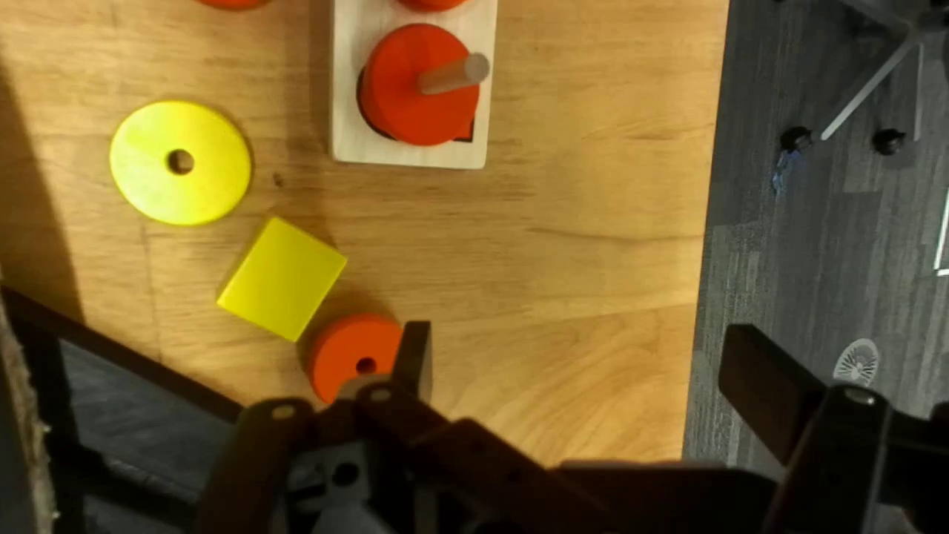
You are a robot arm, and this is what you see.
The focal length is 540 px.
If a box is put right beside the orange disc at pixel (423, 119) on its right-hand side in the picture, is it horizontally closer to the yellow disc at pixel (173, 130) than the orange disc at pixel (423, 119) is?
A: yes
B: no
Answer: B: no
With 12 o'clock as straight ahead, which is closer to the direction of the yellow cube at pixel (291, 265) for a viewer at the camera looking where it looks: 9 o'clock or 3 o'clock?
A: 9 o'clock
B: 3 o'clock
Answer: A: 9 o'clock
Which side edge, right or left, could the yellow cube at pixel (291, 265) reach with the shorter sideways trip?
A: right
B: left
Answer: B: left
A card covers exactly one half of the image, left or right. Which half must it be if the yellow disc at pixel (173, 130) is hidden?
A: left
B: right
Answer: A: left
